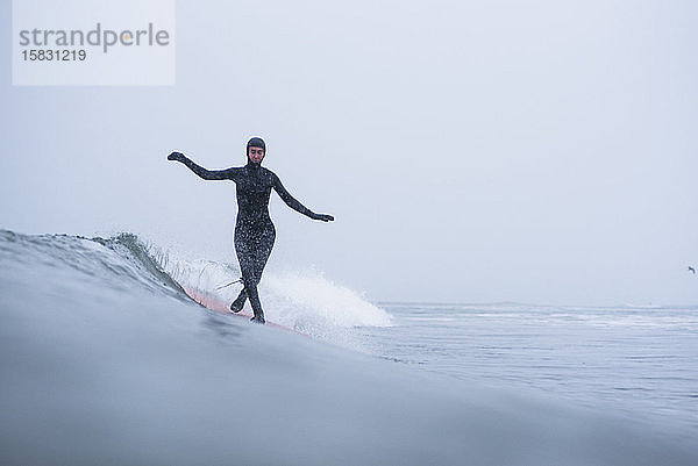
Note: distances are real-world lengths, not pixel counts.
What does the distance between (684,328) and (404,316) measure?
17279mm

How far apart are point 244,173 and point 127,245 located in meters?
1.87

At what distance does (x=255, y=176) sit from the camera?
12.9m

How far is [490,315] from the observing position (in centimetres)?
5059

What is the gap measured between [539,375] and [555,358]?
388 cm

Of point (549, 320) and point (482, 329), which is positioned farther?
point (549, 320)

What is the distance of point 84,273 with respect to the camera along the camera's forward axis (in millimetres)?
5219

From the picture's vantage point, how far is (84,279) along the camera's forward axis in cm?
493

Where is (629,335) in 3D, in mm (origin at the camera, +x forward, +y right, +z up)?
(26391, 5685, -2071)

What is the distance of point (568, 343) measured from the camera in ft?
70.0

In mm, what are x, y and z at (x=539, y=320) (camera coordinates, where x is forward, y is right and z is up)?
(42281, 6166, -2829)

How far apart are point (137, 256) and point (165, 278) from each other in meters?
0.79

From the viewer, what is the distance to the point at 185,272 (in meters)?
21.2

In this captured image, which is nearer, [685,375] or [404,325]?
[685,375]

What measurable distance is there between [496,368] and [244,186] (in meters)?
3.10

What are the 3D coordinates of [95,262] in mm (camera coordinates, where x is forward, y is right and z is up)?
(6211, -1205, -138)

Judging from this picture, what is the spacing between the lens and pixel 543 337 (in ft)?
80.0

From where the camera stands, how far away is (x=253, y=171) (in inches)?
508

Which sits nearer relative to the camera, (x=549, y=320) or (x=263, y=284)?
(x=263, y=284)

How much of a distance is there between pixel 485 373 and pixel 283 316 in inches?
543

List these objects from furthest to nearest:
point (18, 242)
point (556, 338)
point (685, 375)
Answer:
point (556, 338) → point (685, 375) → point (18, 242)

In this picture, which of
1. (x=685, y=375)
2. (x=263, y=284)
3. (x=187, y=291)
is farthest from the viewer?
(x=263, y=284)

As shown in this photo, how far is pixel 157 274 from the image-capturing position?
550 inches
